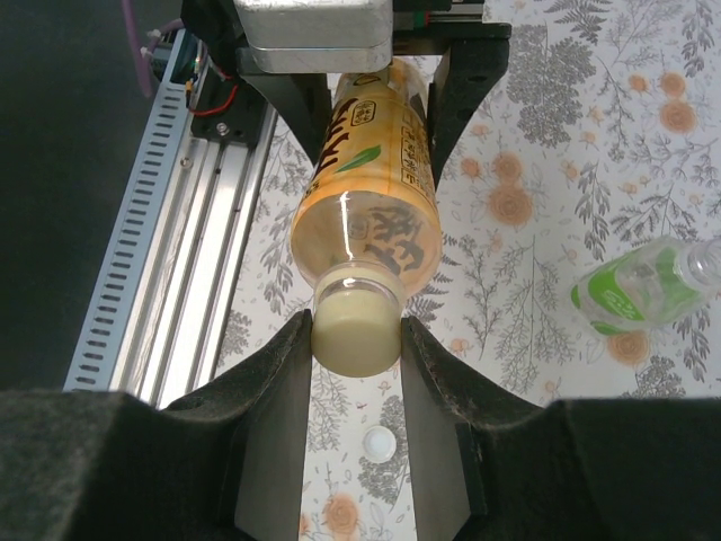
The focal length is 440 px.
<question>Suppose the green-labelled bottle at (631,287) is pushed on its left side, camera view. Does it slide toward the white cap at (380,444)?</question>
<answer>no</answer>
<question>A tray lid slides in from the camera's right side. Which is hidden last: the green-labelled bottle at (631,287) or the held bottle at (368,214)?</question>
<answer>the held bottle</answer>
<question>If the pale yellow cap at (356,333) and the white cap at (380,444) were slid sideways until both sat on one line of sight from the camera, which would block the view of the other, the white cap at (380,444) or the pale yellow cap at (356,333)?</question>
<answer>the pale yellow cap</answer>
